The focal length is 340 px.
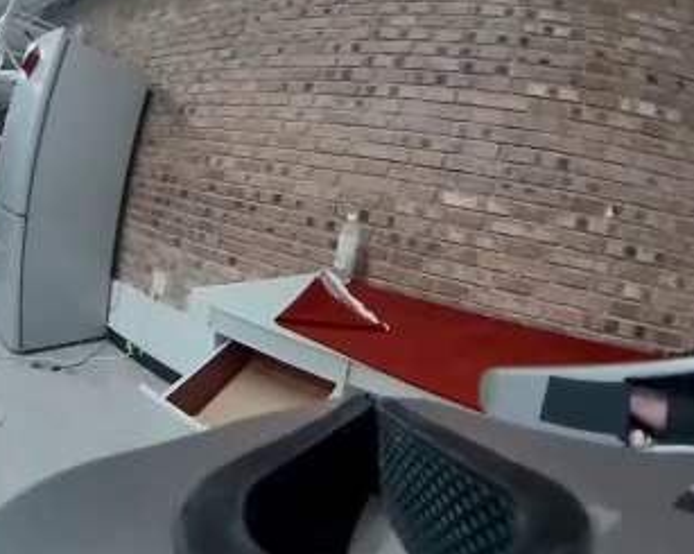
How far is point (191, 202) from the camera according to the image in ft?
4.95

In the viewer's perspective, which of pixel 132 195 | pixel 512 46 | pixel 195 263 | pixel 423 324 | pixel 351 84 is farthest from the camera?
pixel 132 195

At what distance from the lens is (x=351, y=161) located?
3.915ft

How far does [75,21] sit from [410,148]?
10.712ft

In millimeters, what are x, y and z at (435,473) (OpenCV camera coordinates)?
(22, 52, 84)

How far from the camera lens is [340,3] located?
115.4cm

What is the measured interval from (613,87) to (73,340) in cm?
263.5

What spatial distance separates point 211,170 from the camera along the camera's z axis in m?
1.45

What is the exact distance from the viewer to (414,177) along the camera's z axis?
1.11 m

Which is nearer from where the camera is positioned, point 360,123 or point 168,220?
point 360,123

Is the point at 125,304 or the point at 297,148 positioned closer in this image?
the point at 297,148

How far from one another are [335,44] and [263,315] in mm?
1136

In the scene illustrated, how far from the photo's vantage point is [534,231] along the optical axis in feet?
3.22

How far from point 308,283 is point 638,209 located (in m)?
1.05

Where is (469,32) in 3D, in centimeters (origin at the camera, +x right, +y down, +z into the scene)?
(43.2, -86.0, 98.3)

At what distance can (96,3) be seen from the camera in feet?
6.28

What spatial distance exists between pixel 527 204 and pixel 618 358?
1.751 feet

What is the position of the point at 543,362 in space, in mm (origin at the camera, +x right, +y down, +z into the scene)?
(429, 200, 689)

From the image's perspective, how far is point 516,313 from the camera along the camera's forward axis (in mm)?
1024

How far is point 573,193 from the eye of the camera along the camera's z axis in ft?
3.03

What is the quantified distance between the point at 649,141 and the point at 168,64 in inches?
87.80

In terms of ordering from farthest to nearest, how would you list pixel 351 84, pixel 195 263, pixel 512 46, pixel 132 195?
pixel 132 195 → pixel 195 263 → pixel 351 84 → pixel 512 46

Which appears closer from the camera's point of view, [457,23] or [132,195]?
[457,23]
